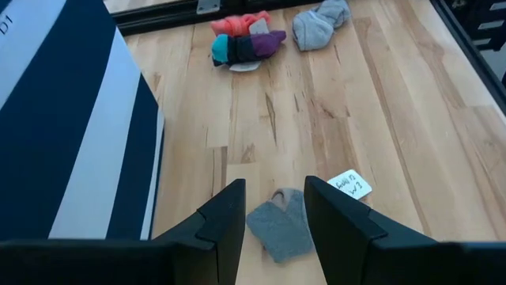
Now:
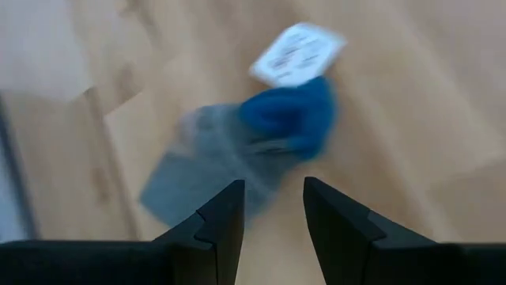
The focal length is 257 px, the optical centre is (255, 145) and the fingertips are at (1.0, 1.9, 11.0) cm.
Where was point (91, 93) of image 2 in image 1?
[225, 149]
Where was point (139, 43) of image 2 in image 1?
[265, 137]
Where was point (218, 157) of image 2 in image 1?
[300, 217]
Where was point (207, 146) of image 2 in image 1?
[294, 209]
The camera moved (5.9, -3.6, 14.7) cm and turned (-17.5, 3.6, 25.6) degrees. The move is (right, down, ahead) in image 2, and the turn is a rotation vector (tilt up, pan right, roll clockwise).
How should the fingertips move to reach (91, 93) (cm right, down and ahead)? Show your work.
Match in image 1: (225, 149)
Lens distortion: small
Without the rotation = (225, 149) rotated by (17.5, -3.6, -25.6) degrees = (195, 88)
Parallax in x = 195 − 91 = 104 px
Pixels from centre = 195 − 255 = -60 px
Depth = (focal length × move right − pixels from centre × move ahead) / parallax = (257 × 5.9 − (-60) × 14.7) / 104 = (1516.3 − (-882)) / 104 = 2398.3 / 104 = 23.1 cm
Right of the camera ≈ -14.9 cm
Down from the camera ≈ -4.7 cm
Offset = (right, down, depth) − fingertips = (-14.9, -4.7, 23.1) − (1.0, 1.9, 11.0) = (-15.9, -6.6, 12.1) cm
Between the fingers? no
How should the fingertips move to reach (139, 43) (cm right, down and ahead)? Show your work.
Match in image 1: (265, 137)
Lens distortion: small
Without the rotation = (265, 137) rotated by (17.5, -3.6, -25.6) degrees = (227, 58)
Parallax in x = 227 − 139 = 88 px
Pixels from centre = 227 − 255 = -28 px
Depth = (focal length × move right − pixels from centre × move ahead) / parallax = (257 × 5.9 − (-28) × 14.7) / 88 = (1516.3 − (-411.6)) / 88 = 1927.9 / 88 = 21.9 cm
Right of the camera = (x − centre x) × depth / focal length = (139 − 255) × 21.9 / 257 = -9.9 cm
Down from the camera = (y − centre y) × depth / focal length = (43 − 145) × 21.9 / 257 = -8.7 cm
Offset = (right, down, depth) − fingertips = (-9.9, -8.7, 21.9) − (1.0, 1.9, 11.0) = (-10.9, -10.6, 10.9) cm
Between the fingers? no
